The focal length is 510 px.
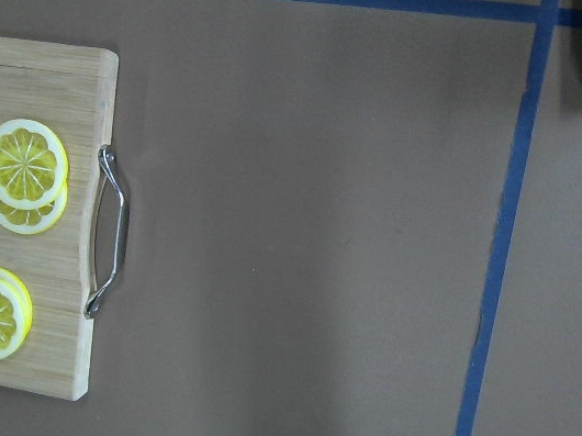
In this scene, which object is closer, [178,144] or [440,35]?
[440,35]

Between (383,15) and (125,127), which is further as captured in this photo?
(125,127)

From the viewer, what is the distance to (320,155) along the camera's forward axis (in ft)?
1.071

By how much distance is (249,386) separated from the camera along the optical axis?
34.8 cm

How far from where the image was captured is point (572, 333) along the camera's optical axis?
1.041ft

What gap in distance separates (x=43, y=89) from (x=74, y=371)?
192 millimetres

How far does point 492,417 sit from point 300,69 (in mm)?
255

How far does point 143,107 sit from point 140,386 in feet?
0.640

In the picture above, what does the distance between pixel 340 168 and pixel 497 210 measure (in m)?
0.100

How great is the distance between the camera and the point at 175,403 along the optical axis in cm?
35.6

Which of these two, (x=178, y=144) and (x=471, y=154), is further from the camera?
(x=178, y=144)

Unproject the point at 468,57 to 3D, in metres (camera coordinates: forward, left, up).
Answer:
(0.309, -0.107, 0.097)

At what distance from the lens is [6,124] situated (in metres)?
0.328

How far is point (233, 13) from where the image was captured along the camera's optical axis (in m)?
0.325

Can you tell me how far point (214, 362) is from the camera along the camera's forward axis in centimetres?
34.9

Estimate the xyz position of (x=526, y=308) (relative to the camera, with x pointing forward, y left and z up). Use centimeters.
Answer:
(31.9, -14.7, -5.6)

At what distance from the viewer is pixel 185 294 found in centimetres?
34.7

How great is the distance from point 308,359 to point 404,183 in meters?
0.133

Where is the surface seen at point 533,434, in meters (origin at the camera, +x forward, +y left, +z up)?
(0.326, -0.155, -0.138)

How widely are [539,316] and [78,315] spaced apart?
0.301m

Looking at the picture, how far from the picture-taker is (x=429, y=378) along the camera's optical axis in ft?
1.087
